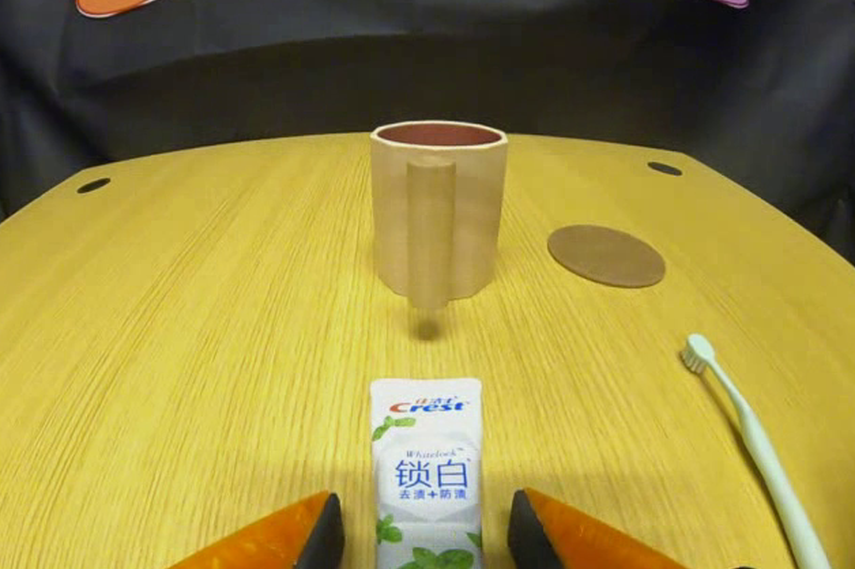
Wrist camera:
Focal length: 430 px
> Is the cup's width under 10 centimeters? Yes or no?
Yes.
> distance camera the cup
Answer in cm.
18.4 centimeters.
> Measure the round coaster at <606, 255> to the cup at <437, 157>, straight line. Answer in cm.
16.5 centimeters.
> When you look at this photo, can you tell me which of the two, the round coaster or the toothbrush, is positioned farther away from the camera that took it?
The round coaster.
